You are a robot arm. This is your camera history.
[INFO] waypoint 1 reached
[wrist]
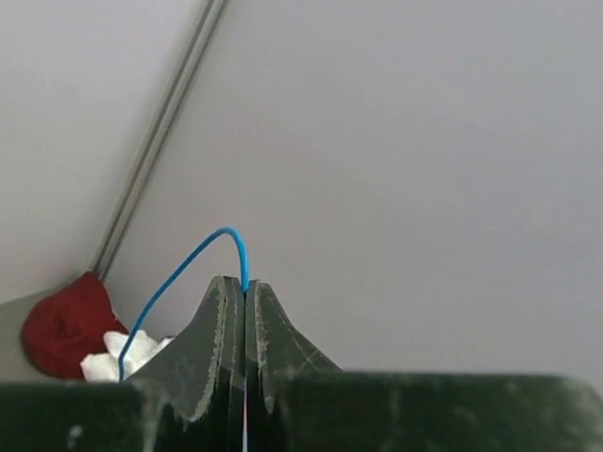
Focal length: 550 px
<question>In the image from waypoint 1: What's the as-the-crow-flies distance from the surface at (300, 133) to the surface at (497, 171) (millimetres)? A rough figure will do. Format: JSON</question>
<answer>{"result_mm": 287}</answer>
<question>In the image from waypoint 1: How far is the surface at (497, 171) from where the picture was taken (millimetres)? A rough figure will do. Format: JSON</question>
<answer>{"result_mm": 719}</answer>
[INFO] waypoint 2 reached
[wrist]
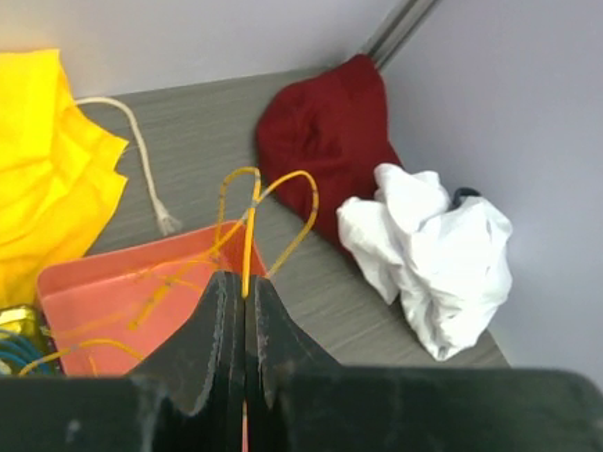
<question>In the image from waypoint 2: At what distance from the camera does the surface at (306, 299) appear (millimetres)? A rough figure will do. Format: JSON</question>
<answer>{"result_mm": 544}</answer>
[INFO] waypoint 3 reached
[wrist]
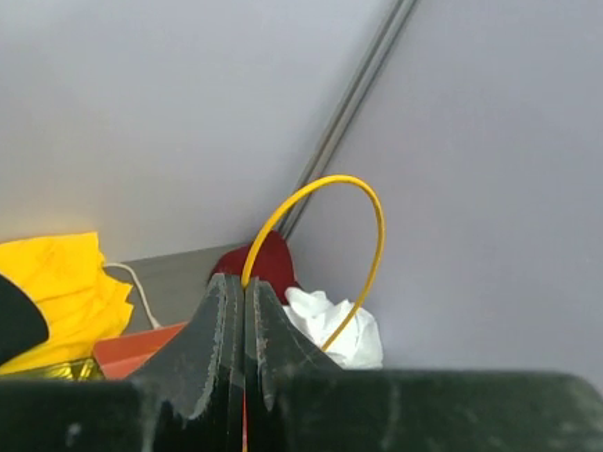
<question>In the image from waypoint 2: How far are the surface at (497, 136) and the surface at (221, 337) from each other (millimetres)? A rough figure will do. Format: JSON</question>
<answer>{"result_mm": 591}</answer>
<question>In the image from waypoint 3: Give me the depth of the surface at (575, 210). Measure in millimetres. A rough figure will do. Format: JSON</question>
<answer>{"result_mm": 738}</answer>
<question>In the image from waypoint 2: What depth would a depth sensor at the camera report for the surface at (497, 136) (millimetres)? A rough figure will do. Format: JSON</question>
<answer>{"result_mm": 626}</answer>
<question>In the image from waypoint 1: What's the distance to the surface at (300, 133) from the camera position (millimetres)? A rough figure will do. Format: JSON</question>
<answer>{"result_mm": 836}</answer>
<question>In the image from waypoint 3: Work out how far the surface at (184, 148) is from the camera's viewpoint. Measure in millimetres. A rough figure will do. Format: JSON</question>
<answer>{"result_mm": 812}</answer>
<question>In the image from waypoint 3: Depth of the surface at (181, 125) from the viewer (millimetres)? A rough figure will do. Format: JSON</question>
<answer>{"result_mm": 776}</answer>
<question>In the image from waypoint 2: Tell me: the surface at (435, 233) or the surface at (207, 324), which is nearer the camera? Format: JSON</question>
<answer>{"result": "surface at (207, 324)"}</answer>
